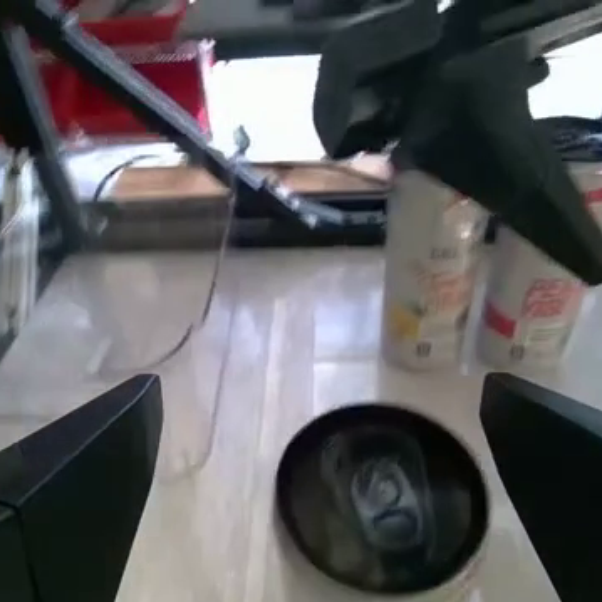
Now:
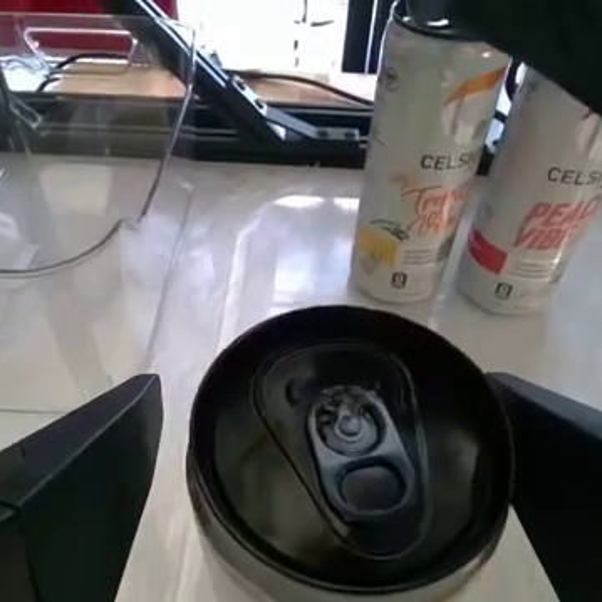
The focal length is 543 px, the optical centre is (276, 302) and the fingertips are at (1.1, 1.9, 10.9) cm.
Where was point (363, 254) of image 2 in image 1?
[390, 327]
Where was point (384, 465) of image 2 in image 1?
[403, 514]
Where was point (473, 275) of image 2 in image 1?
[490, 340]
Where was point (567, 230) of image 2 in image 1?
[565, 299]
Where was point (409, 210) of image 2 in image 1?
[426, 292]
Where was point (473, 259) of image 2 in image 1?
[488, 326]
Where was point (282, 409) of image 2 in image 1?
[334, 476]
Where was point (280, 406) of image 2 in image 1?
[333, 475]
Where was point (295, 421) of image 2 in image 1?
[343, 485]
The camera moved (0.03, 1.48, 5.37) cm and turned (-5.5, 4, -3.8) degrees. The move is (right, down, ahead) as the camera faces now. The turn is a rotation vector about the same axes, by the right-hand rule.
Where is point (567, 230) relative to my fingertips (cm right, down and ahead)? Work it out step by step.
Match in image 1: (565, 299)
Lens distortion: small
With the camera's turn undone = (565, 299) rotated by (5.5, -4, 3.8) degrees = (520, 265)
Disparity in x = 520 - 567 = -47 px
Pixels from centre = 520 - 276 = 244 px
Depth = (focal length × move right - pixels from centre × move ahead) / disparity = (543 × 0.03 - 244 × 5.37) / (-47) = (16.29 - 1310.28) / (-47) = -1293.99 / (-47) = 27.5 cm
Right of the camera = (x - centre x) × depth / focal length = (567 - 276) × 27.5 / 543 = 14.7 cm
Down from the camera = (y - centre y) × depth / focal length = (230 - 302) × 27.5 / 543 = -3.6 cm
Offset = (right, down, depth) - fingertips = (14.7, -3.6, 27.5) - (1.1, 1.9, 10.9) = (13.6, -5.5, 16.6) cm
Between the fingers? no
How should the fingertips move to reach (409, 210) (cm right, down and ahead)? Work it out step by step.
Match in image 1: (426, 292)
Lens distortion: small
With the camera's turn undone = (426, 292) rotated by (5.5, -4, 3.8) degrees = (389, 249)
Disparity in y = 249 - 210 = 39 px
Pixels from centre = 249 - 302 = -53 px
Depth = (focal length × move down - pixels from centre × move ahead) / disparity = (543 × 1.48 - (-53) × 5.37) / 39 = (803.64 - (-284.61)) / 39 = 1088.25 / 39 = 27.9 cm
Right of the camera = (x - centre x) × depth / focal length = (409 - 276) × 27.9 / 543 = 6.8 cm
Down from the camera = (y - centre y) × depth / focal length = (210 - 302) × 27.9 / 543 = -4.7 cm
Offset = (right, down, depth) - fingertips = (6.8, -4.7, 27.9) - (1.1, 1.9, 10.9) = (5.7, -6.6, 17.0) cm
Between the fingers? no
